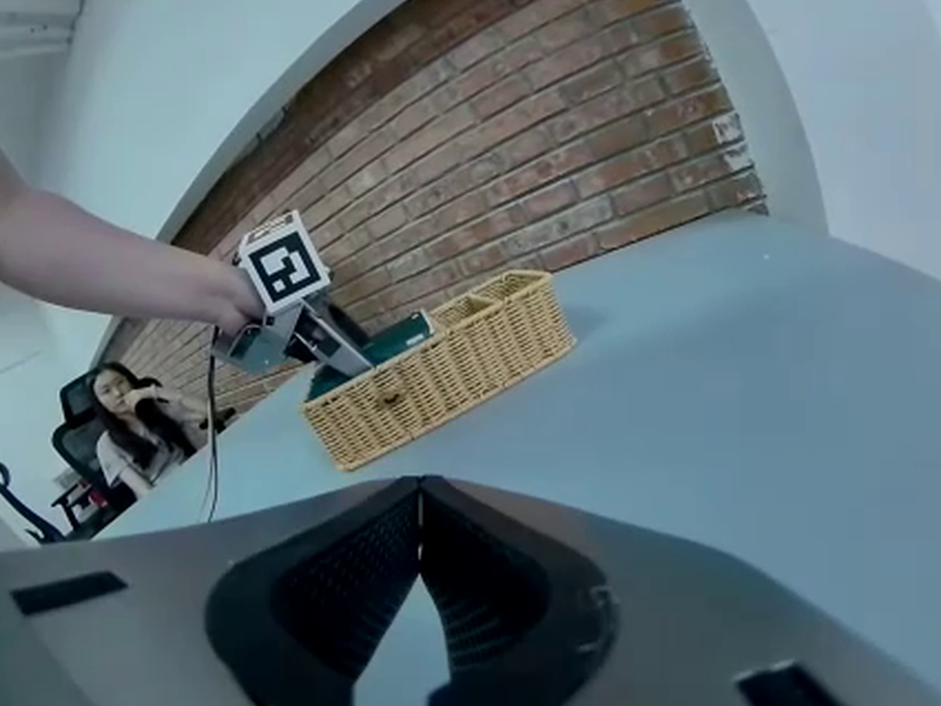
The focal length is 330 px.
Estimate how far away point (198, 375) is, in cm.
151.2
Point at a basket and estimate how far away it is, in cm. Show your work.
Location: (501, 330)
Endpoints: (318, 435), (557, 300)
Span in pixels = √((557 - 318)² + (435 - 300)²) = 274 px
Actual span ≈ 28.9 cm
Depth = focal length × actual span / span in pixels = 330 × 28.9 / 274 = 34.8 cm
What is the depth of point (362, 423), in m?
0.333
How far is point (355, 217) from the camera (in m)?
0.837
